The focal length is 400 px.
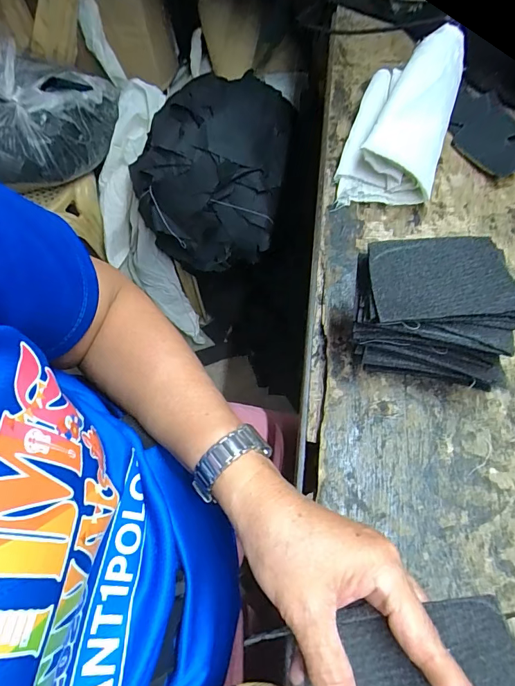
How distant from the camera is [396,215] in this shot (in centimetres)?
44.7

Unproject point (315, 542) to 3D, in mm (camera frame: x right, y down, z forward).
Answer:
(31, 105, 209)

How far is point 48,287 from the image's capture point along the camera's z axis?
9.22 inches

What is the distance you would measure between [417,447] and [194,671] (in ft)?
0.789

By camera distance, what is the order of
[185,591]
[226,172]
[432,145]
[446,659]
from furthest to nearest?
[226,172]
[432,145]
[185,591]
[446,659]

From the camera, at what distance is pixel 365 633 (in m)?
0.216

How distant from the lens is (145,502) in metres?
0.235

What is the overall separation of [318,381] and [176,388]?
168 millimetres

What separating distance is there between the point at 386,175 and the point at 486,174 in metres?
0.132

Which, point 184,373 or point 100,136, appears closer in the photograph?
point 184,373

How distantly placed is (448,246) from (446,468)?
0.191m

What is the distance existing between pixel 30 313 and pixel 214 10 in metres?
0.968

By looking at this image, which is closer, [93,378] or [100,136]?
[93,378]

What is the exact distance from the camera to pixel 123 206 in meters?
0.962

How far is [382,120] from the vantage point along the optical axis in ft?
1.366

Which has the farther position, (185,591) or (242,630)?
(242,630)

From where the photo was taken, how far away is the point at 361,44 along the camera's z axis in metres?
0.524

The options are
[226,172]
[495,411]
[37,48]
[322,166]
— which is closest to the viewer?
[495,411]

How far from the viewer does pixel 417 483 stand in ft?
1.128

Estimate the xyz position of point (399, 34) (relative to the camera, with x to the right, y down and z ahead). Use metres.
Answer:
(0.182, -0.396, 0.513)

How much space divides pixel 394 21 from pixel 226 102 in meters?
0.301

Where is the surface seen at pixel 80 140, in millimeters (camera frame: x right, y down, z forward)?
(-389, -444, 872)

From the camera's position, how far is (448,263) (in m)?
0.319
